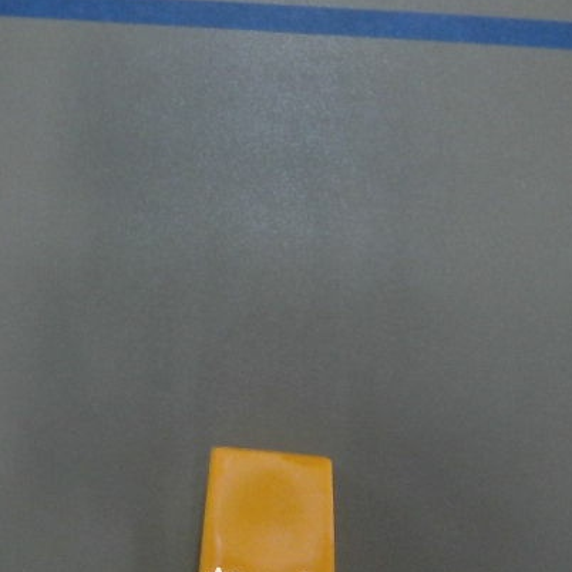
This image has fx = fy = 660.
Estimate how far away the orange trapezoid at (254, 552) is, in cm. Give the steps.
Physical size ~ 3.2 cm
Edges: (200, 550), (335, 557)
Size in the image = sqrt((335 - 200)**2 + (557 - 550)**2) = 135 px
Distance from the camera = focal length * physical size / size in the image = 660 * 3.2 / 135 = 15.6 cm
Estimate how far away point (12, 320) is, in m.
0.197
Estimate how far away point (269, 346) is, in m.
0.195
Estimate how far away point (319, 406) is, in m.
0.191
